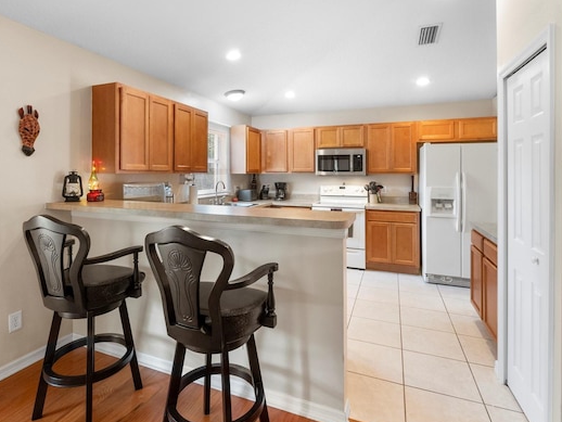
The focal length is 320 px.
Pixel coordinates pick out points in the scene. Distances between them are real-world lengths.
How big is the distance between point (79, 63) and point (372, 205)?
3.83 metres

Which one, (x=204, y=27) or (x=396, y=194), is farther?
(x=396, y=194)

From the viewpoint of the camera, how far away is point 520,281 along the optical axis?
6.20ft

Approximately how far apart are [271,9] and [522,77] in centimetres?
177

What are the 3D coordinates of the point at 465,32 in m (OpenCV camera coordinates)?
(1.70, -1.65, 2.98)

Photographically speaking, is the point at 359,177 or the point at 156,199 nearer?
the point at 156,199

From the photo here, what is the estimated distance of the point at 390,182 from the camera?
518 centimetres

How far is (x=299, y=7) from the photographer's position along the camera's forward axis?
2471 millimetres

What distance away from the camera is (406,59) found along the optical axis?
352 cm

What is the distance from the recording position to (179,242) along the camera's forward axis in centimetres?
128

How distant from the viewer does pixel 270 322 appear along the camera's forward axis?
158cm

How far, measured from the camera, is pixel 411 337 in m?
2.77

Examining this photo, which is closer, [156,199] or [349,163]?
[156,199]

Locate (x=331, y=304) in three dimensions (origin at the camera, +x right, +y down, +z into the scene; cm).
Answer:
(27, 50, 176)

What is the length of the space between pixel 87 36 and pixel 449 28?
310 cm

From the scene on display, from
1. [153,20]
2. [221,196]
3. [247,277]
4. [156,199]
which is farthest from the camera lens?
[221,196]

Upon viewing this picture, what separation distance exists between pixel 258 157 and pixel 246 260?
3.60 m

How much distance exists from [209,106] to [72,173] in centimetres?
229

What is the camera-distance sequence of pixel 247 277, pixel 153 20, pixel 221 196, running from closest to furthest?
pixel 247 277 < pixel 153 20 < pixel 221 196

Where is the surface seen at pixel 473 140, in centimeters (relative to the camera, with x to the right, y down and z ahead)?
(256, -94, 436)

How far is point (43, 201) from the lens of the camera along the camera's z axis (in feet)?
7.84

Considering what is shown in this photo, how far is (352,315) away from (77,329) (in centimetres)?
244

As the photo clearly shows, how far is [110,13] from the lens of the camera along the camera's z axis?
2256 millimetres
